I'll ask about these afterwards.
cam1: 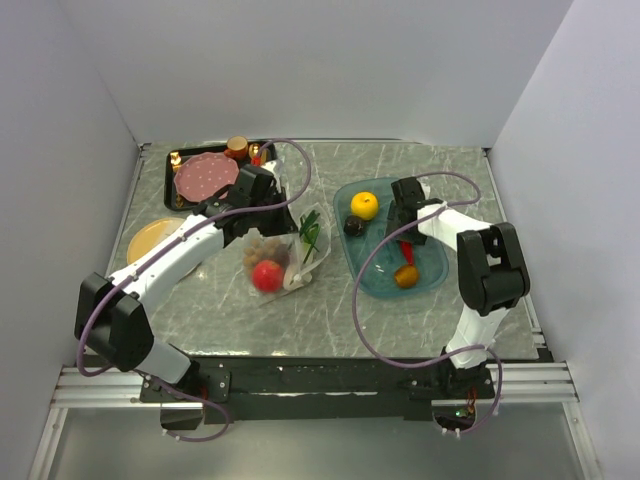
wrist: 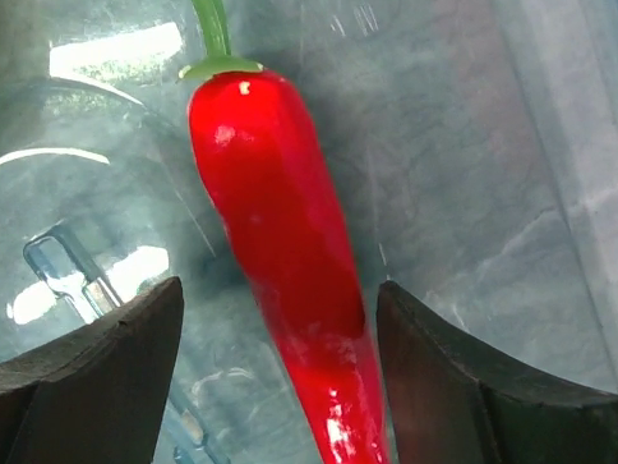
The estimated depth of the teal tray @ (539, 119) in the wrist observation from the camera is 6 in.
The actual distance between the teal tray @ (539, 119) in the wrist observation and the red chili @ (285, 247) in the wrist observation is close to 3 in.
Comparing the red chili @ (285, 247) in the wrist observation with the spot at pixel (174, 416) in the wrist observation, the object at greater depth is the spot at pixel (174, 416) in the wrist observation.
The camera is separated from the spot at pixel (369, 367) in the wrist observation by 6 in.
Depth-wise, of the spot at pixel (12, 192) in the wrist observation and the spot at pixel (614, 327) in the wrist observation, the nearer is the spot at pixel (12, 192) in the wrist observation.
